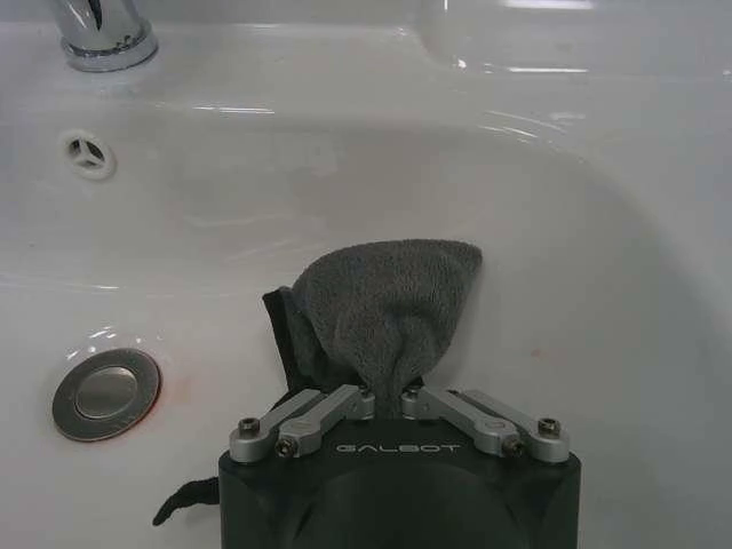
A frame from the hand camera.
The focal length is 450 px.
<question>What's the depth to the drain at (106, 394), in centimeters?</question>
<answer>26.1 cm</answer>
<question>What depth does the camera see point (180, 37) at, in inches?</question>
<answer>9.3 in</answer>
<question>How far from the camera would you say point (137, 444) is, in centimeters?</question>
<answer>24.5 cm</answer>
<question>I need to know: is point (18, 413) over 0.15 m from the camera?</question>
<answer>yes</answer>
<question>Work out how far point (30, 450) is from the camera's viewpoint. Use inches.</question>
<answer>9.7 in</answer>
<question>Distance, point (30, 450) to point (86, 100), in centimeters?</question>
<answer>19.6 cm</answer>
